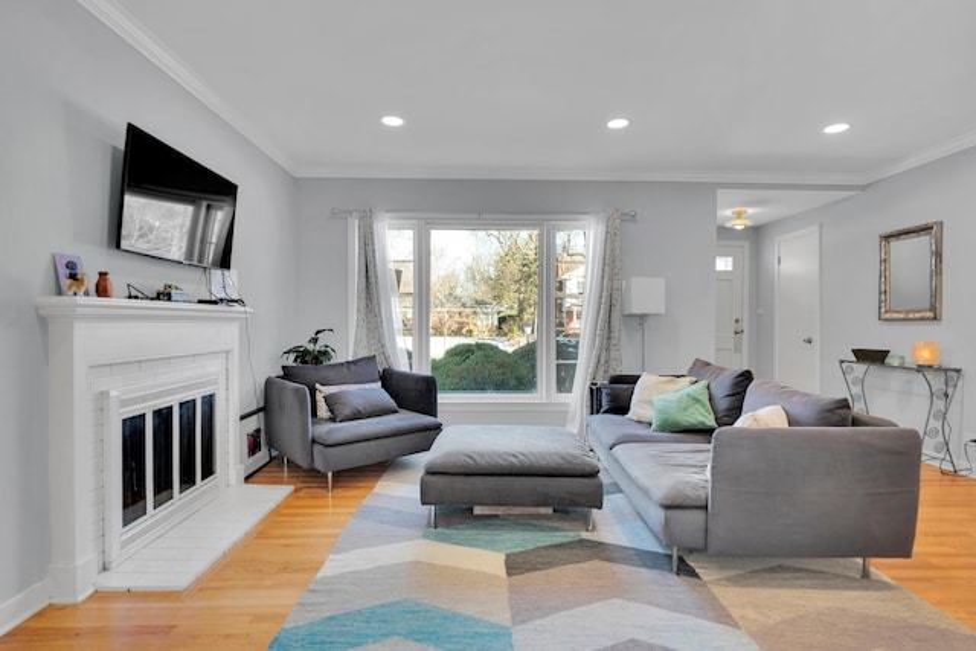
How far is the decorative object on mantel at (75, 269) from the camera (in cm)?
202.9
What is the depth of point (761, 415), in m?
2.398
